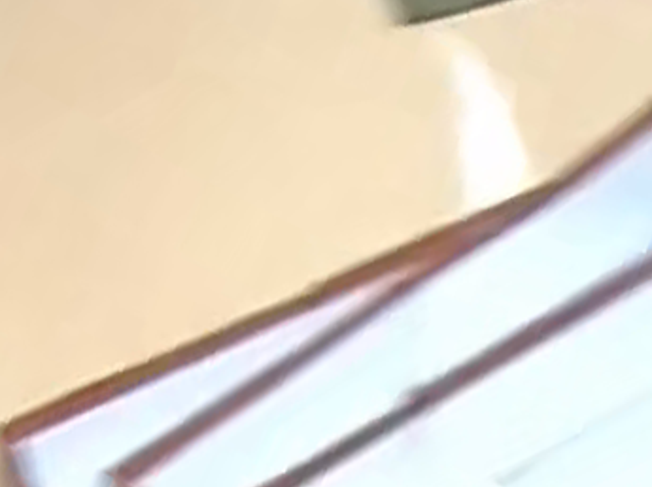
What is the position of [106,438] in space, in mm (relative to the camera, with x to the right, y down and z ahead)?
(-69, 62, 468)

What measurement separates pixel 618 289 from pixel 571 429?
54 mm

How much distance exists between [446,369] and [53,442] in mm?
128

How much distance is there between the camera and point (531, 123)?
0.547 m

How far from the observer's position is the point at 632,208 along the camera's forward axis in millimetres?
483

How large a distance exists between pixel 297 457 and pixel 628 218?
0.137 meters

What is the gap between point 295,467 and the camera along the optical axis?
0.450 m

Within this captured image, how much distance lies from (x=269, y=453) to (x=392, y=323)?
0.060m

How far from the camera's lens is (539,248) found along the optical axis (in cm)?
48.0

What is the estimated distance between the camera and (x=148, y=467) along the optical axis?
1.512ft

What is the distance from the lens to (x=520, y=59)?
1.840 feet

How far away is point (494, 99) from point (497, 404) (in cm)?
14.9

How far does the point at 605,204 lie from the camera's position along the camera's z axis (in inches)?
19.08

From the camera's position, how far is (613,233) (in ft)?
1.572

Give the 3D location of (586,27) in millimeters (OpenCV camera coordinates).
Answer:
(103, -86, 564)

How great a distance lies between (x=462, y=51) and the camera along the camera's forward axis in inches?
22.24

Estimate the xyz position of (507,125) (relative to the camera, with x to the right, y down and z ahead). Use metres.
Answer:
(0.069, -0.045, 0.548)

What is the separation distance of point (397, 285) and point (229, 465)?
0.271 feet
